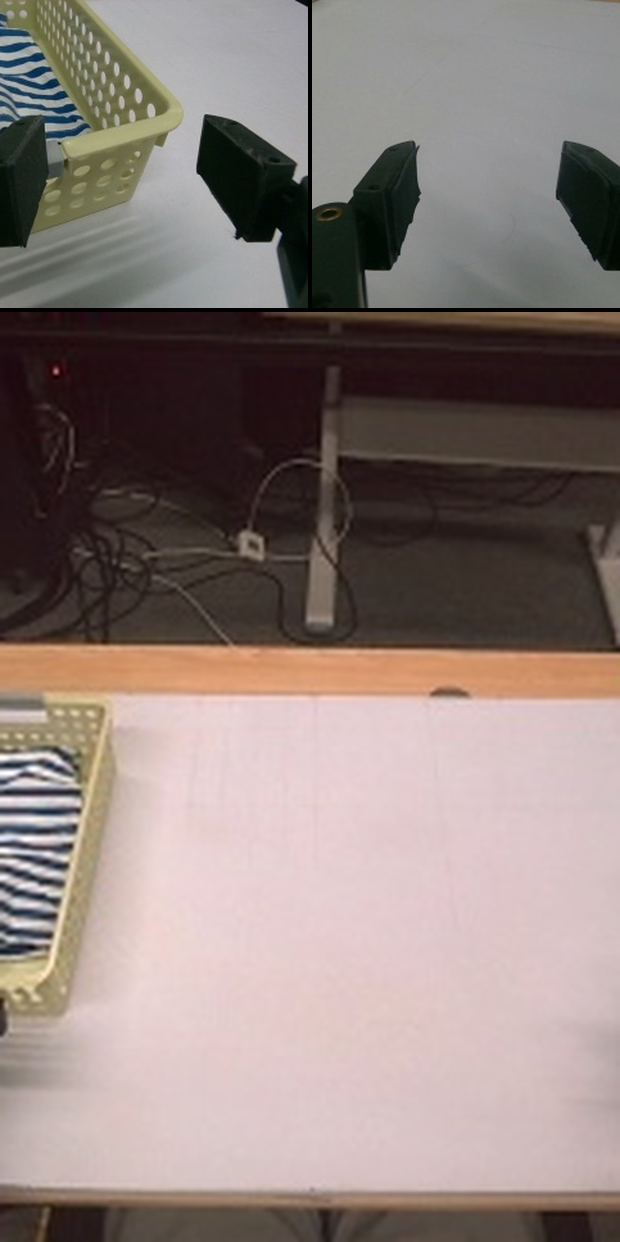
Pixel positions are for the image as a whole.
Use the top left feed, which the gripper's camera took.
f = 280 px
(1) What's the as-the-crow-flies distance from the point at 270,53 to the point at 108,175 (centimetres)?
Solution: 38.1
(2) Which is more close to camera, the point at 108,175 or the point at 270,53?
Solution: point at 108,175
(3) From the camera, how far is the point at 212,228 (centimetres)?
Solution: 20.5
